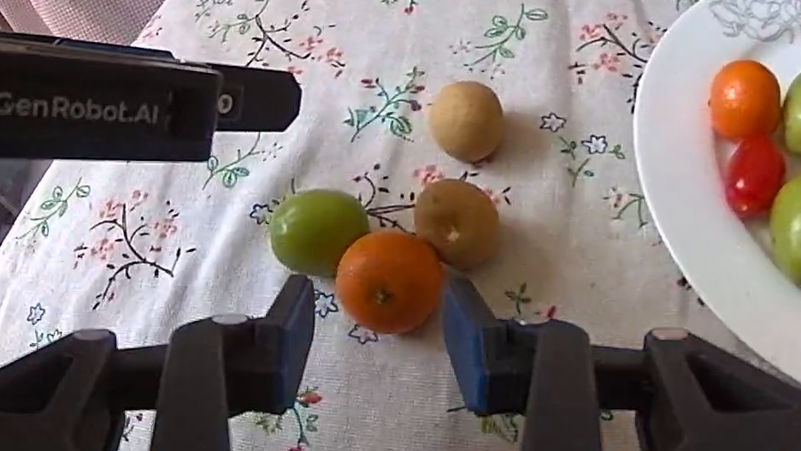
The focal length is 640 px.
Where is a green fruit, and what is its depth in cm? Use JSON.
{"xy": [313, 228], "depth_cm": 19.9}
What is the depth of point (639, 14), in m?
0.26
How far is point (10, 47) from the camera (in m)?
0.10
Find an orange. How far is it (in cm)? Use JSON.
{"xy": [389, 278], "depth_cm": 16.8}
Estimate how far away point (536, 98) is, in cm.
24.2
